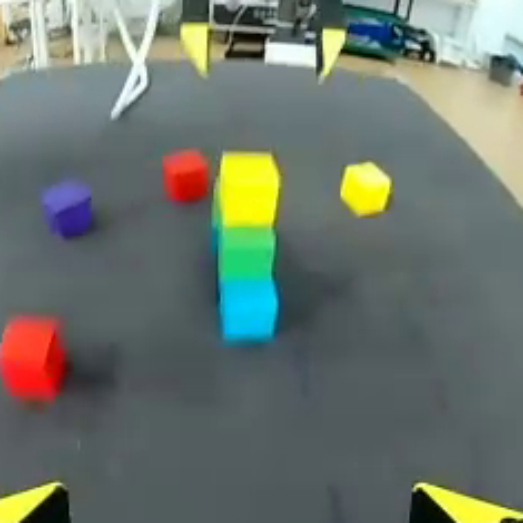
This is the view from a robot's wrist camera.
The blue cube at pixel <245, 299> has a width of 3 centimeters.
